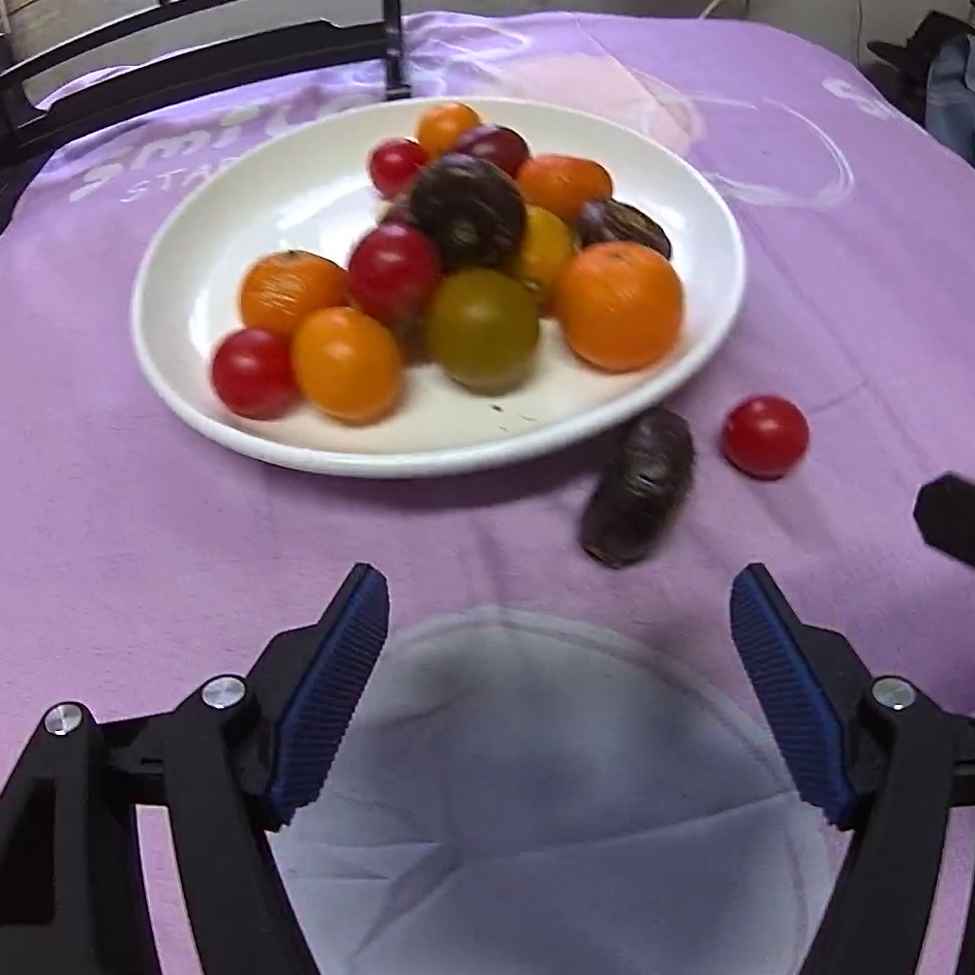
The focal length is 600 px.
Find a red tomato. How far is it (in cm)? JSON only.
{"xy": [764, 437], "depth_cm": 18.8}
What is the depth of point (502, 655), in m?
0.159
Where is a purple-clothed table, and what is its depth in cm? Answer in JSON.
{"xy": [83, 511], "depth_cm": 17.0}
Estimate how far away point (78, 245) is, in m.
0.258
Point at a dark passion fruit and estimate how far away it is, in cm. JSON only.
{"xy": [638, 488], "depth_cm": 15.5}
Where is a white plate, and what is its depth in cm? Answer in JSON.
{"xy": [220, 241], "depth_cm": 24.2}
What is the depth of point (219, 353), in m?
0.172
